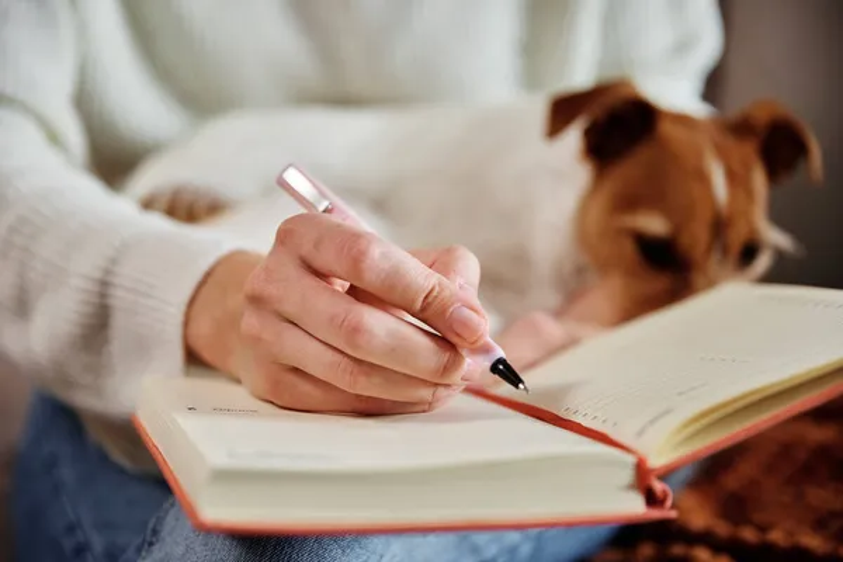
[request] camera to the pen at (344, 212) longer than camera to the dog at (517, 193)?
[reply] No.
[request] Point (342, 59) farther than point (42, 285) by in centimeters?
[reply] 27.0 cm.
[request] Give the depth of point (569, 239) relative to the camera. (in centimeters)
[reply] 82.9 cm.
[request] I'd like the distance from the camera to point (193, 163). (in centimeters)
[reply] 75.3 cm.
